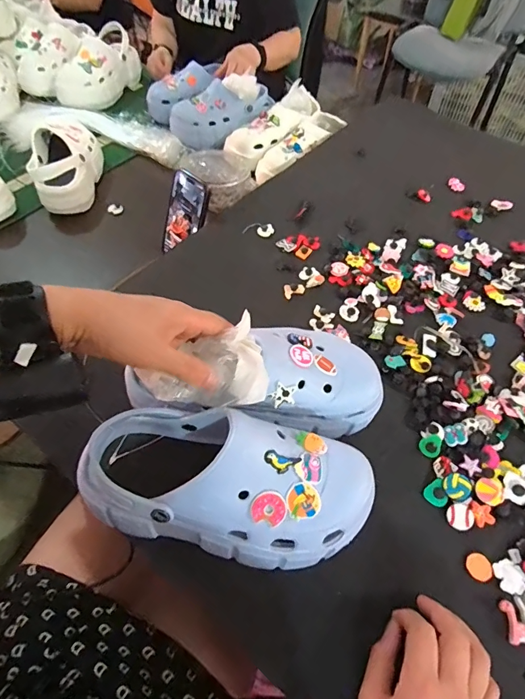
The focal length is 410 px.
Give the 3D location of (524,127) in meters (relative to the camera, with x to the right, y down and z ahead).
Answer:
(1.385, -1.175, 2.181)

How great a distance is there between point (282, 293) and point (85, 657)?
1.617 ft

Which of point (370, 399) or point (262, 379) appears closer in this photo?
point (262, 379)

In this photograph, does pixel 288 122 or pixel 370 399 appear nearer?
pixel 370 399

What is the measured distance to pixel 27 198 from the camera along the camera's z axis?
2.711 feet

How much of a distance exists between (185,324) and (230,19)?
1.220m

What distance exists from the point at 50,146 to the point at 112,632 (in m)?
0.863

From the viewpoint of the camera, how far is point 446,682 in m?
0.296

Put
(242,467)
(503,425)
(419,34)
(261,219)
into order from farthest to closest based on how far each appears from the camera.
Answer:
(419,34), (261,219), (503,425), (242,467)

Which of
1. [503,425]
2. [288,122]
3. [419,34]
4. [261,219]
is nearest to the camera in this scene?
[503,425]

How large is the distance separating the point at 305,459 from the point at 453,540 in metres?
0.183

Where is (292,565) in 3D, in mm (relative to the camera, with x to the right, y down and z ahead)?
(26, 186, 354)

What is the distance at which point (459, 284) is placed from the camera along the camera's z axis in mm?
595

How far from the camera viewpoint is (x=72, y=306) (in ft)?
0.977

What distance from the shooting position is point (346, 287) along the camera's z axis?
0.584 metres

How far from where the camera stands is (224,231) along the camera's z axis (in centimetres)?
66.0

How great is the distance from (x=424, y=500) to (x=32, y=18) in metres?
1.443

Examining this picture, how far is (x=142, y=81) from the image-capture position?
1.152 meters

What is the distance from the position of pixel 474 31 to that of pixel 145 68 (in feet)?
5.471

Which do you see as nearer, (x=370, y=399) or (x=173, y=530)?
(x=173, y=530)

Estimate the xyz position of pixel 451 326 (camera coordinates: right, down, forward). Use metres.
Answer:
(0.251, -0.031, 0.548)

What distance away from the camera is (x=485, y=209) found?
70.1cm

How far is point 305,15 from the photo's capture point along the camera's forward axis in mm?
1443
